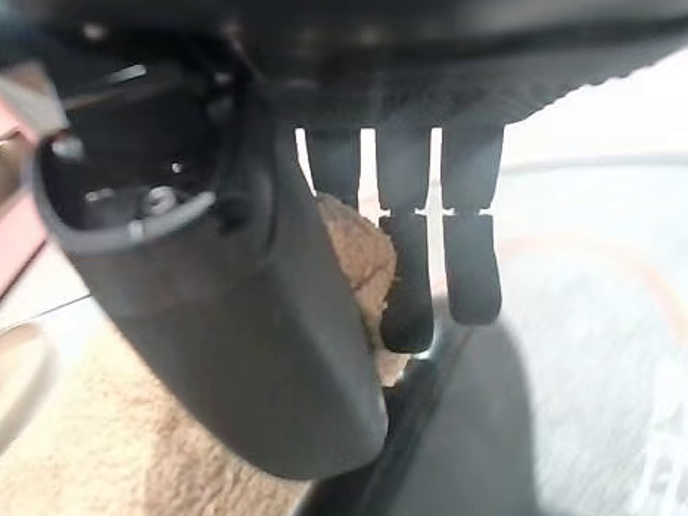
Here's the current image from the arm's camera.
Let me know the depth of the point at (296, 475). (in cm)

8.8

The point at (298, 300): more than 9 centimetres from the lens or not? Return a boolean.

False

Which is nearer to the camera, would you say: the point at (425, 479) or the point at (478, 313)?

point at (478, 313)

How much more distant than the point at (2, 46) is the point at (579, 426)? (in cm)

8.0

